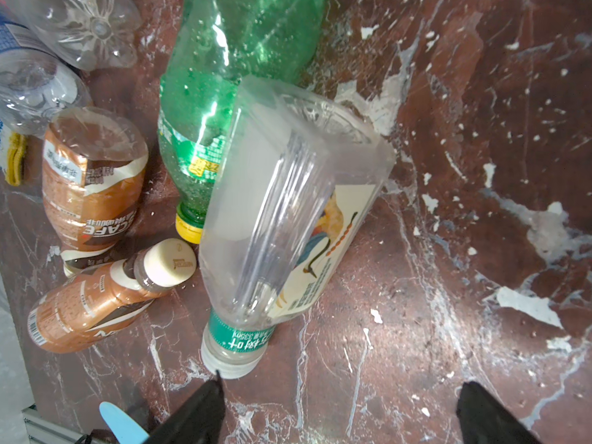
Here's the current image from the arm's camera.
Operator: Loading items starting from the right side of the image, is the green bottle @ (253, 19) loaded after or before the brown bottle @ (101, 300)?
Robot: before
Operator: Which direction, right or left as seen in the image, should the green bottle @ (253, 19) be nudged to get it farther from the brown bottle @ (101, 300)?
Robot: right
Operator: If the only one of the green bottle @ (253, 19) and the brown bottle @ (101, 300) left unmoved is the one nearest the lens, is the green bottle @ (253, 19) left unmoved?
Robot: yes
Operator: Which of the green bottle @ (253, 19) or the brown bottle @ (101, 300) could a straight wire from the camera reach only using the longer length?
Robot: the brown bottle
